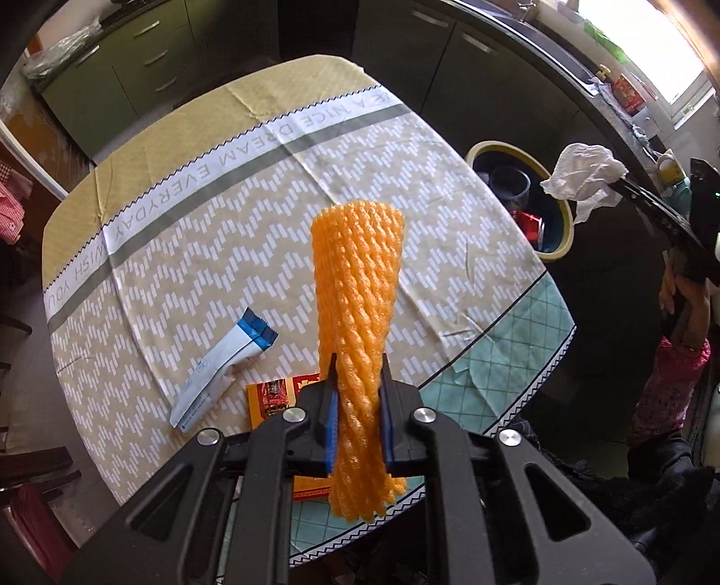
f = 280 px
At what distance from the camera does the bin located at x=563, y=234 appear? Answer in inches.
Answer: The camera is 14.9 inches from the bin located at x=563, y=234.
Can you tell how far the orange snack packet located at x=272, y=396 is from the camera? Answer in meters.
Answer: The depth is 0.203 meters.
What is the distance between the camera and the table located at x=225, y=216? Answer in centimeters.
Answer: Close to 24.6 centimeters.
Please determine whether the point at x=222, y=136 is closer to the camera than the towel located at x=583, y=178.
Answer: no
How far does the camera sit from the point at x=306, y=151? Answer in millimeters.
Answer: 276 millimeters.
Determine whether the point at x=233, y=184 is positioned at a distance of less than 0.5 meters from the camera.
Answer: yes
